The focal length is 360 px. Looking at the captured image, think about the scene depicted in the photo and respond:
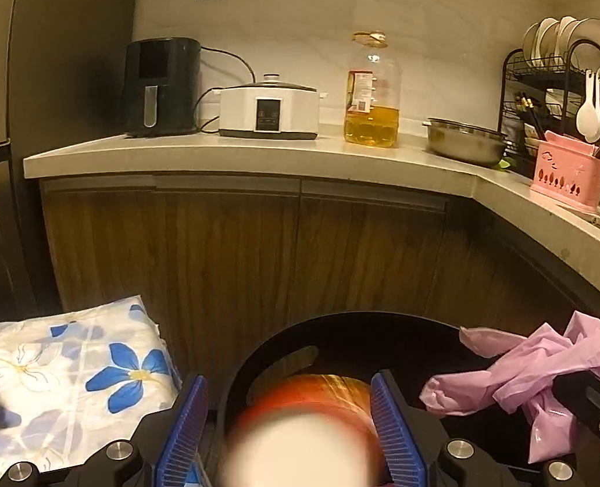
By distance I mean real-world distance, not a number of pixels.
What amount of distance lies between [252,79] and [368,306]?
0.814 meters

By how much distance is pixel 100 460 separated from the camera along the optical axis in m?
0.060

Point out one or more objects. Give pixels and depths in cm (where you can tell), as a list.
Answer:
- black trash bin [281, 344]: 24.3 cm
- floral-cloth table [60, 367]: 28.7 cm
- red paper cup [304, 466]
- curved counter [583, 239]: 31.4 cm

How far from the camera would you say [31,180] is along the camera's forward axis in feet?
2.198

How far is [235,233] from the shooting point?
0.707 m

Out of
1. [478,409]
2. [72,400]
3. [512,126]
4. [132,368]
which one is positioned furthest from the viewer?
[512,126]

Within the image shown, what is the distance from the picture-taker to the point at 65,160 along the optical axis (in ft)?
2.093

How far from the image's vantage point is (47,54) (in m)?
0.635

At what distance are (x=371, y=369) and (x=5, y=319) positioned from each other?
870mm

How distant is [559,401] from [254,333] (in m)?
0.729

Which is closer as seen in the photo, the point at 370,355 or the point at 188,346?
the point at 370,355

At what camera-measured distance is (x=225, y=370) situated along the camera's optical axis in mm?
830

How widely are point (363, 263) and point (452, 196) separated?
0.229 meters

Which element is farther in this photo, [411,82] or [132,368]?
[411,82]

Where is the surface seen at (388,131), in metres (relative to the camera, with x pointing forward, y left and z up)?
(0.942, -0.243, 0.315)

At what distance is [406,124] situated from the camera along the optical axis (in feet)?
3.718

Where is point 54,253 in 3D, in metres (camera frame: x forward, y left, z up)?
(0.733, 0.598, -0.005)

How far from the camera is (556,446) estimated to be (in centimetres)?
9.3
